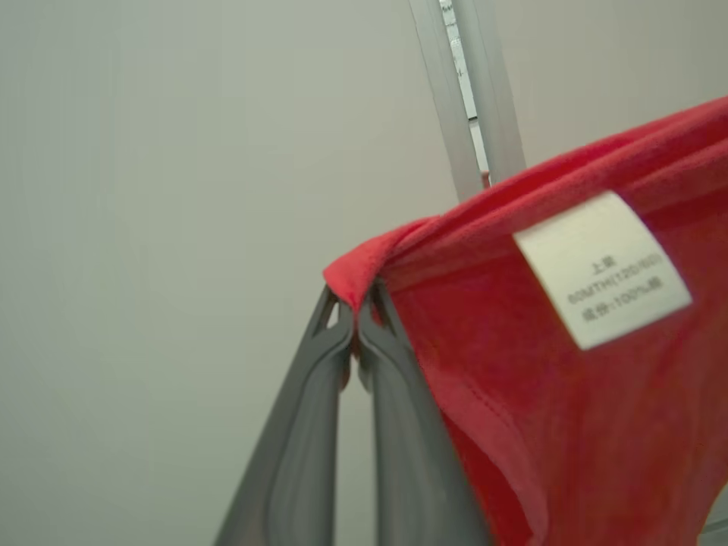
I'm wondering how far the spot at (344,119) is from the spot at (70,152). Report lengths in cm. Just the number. 32.2
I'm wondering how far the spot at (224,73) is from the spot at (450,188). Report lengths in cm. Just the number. 28.1
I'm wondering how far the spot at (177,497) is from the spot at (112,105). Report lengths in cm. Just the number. 50.7
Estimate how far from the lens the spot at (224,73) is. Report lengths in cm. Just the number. 39.1
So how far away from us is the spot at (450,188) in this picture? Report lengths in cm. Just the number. 41.9
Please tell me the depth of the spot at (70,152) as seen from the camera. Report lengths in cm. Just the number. 40.1
